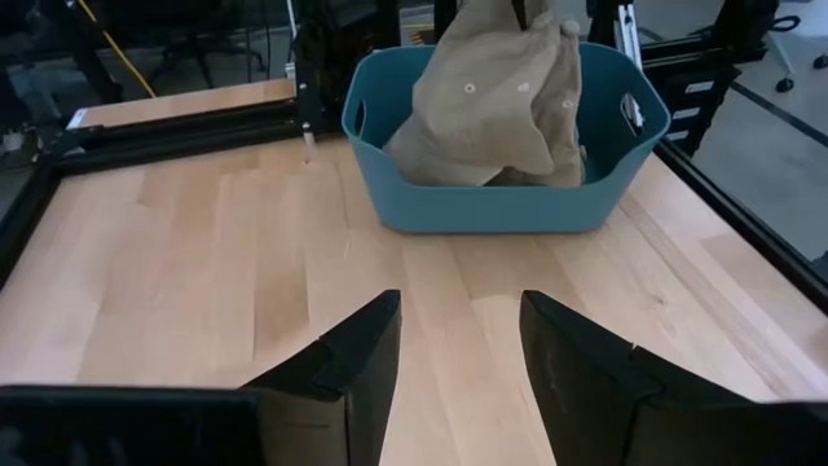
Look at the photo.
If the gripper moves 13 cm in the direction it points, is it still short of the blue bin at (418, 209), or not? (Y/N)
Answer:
Y
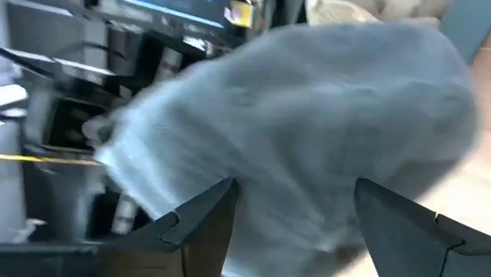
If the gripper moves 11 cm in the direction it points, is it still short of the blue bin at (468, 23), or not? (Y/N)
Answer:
Y
